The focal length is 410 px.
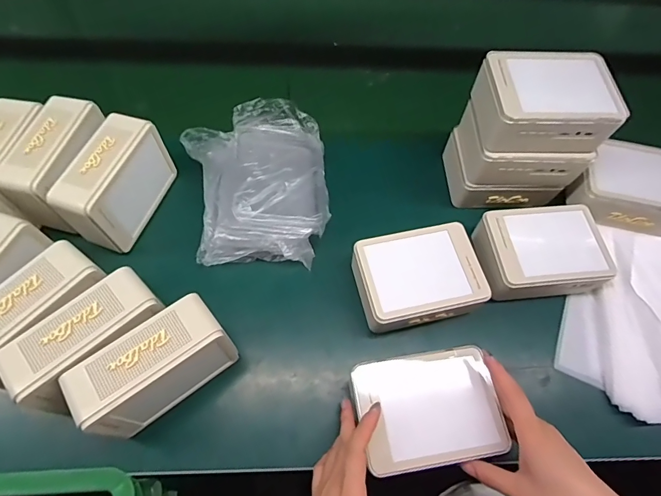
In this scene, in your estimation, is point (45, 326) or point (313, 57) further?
point (313, 57)

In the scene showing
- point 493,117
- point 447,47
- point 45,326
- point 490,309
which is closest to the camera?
point 45,326

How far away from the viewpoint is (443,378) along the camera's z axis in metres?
0.424

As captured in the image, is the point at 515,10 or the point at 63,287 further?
the point at 515,10

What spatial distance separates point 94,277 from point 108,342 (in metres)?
0.070

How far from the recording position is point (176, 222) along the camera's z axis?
542 mm

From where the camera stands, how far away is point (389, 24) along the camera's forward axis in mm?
826

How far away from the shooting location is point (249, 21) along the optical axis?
2.760 feet

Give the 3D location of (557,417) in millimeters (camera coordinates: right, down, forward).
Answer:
(255, 190, 459)

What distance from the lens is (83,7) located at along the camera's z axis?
0.738 meters

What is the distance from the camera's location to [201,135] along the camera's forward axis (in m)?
0.568

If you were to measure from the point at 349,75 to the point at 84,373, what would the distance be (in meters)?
0.589

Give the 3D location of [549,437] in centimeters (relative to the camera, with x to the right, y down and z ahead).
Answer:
(19.2, 16.6, 35.9)

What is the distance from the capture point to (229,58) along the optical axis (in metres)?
0.863

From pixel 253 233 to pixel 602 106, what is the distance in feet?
1.379

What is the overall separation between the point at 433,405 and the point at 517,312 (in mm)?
179

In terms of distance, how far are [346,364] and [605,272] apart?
0.324m

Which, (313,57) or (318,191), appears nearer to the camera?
(318,191)

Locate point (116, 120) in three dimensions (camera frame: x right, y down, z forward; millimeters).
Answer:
(-252, -151, 483)

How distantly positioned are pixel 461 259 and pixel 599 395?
21.6 cm

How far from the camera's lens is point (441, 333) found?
19.25 inches

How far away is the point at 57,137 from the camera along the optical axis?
0.471 metres

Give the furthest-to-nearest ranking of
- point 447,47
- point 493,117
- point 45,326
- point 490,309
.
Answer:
point 447,47
point 490,309
point 493,117
point 45,326
